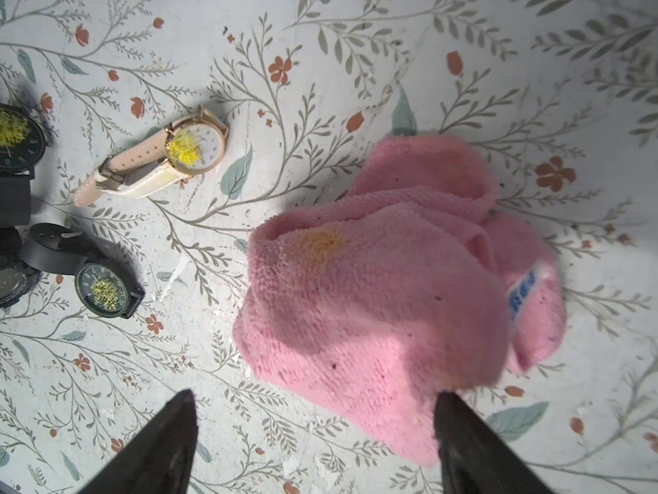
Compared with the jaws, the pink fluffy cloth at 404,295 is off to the right.
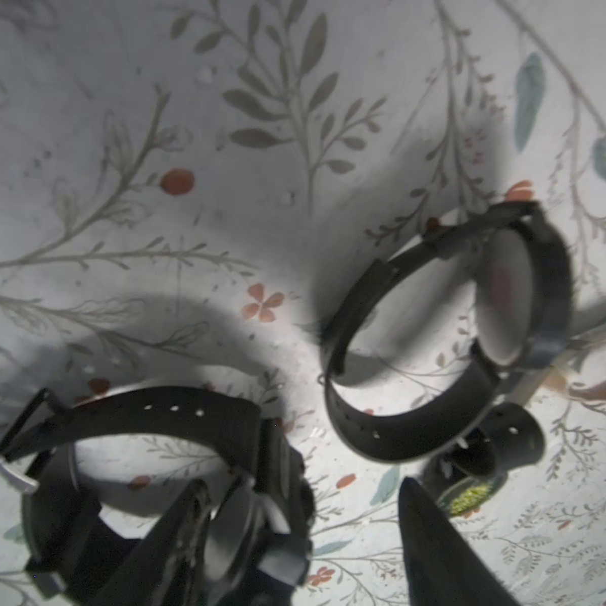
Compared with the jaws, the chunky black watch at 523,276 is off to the right.
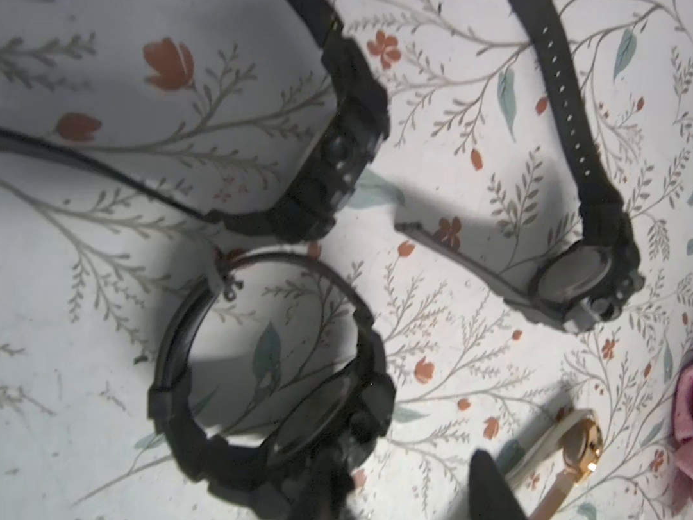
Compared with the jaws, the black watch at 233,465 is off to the left.
